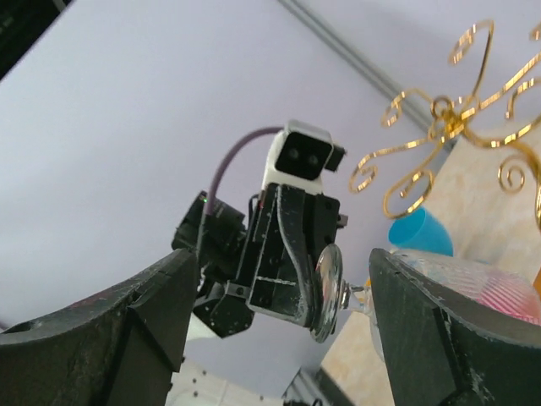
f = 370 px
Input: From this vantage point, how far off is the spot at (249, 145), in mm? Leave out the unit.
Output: 888
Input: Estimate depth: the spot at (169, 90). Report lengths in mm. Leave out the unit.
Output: 846
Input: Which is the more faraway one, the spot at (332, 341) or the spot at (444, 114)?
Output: spot at (332, 341)
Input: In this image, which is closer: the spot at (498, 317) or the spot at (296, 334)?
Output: spot at (498, 317)
